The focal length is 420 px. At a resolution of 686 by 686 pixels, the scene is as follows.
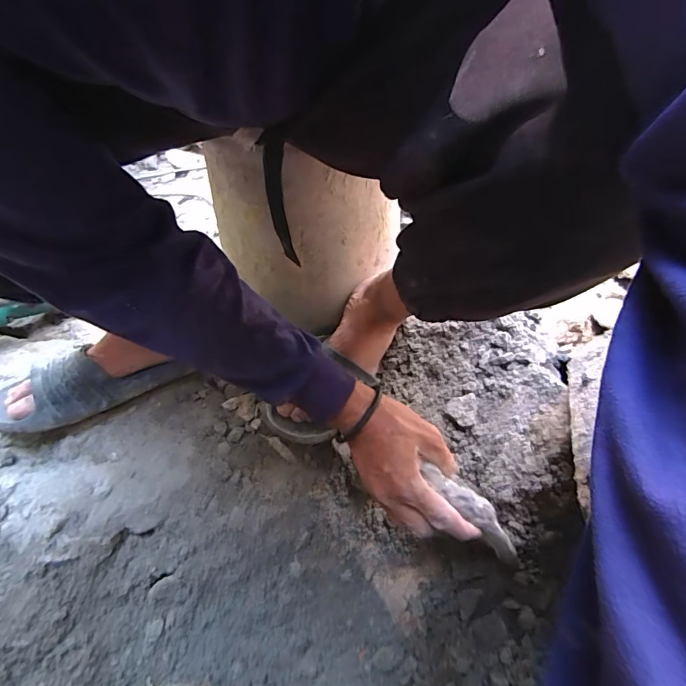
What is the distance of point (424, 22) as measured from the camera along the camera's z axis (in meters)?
0.216

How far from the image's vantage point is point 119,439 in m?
0.542

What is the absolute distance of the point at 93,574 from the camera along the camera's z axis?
0.487 metres

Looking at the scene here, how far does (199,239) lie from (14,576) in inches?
16.43

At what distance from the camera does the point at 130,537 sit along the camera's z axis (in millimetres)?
509

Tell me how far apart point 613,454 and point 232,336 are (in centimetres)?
29.9

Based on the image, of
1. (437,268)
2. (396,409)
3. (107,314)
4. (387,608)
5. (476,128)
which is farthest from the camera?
(387,608)

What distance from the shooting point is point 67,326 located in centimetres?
71.3

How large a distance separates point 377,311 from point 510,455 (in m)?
0.220

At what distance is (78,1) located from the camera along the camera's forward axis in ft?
0.629

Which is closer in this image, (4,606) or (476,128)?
(476,128)

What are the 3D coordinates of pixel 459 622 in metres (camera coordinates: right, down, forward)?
(0.123, 0.295, 0.443)

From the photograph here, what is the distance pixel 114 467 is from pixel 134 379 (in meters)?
0.111

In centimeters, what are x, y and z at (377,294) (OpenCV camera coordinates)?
(4.2, -6.0, 51.3)

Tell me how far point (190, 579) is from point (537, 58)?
23.20 inches

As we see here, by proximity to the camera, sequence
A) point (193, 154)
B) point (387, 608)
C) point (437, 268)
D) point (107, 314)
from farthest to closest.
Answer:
point (193, 154) → point (387, 608) → point (107, 314) → point (437, 268)

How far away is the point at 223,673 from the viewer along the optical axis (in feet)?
1.775

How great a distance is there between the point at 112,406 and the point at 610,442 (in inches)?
22.57

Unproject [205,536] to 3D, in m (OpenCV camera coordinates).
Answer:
(-0.164, 0.233, 0.504)

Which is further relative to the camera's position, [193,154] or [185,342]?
[193,154]

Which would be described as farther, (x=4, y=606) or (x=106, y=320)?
(x=4, y=606)

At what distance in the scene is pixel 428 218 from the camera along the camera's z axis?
25.7 centimetres

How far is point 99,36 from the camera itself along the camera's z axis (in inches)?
8.50
